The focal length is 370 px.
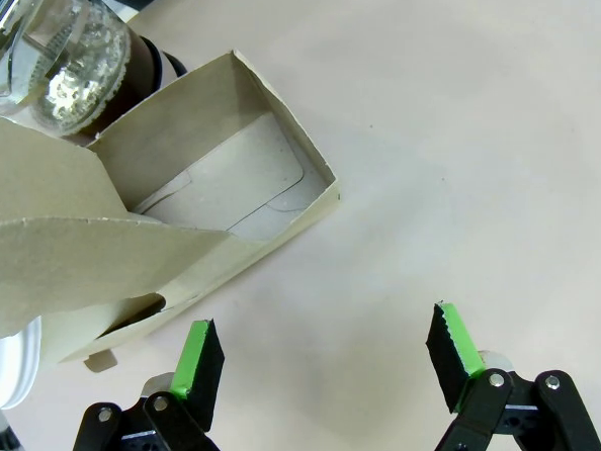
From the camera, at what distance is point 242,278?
24.5 centimetres

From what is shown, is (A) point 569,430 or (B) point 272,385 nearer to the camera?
(A) point 569,430

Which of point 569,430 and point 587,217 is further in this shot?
point 587,217

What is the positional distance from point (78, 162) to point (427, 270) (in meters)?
0.212

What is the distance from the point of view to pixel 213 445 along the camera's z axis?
0.243ft

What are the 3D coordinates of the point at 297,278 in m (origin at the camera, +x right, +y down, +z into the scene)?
(-0.002, 0.035, 0.239)

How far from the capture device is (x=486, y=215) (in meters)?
0.223

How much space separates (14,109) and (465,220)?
28.1 cm

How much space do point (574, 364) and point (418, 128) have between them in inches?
8.27

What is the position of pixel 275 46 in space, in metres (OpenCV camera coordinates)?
(-0.019, -0.135, 0.254)

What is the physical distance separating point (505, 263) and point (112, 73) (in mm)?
275

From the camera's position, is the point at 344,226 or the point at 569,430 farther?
the point at 344,226

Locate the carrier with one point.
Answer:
[213, 201]

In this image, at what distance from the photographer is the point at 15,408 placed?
0.272m

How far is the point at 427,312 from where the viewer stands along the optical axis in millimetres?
225

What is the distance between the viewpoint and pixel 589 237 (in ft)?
0.687

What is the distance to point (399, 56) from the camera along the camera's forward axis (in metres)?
0.240

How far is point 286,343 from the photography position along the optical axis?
0.777 ft

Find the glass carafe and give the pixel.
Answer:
(56, 55)
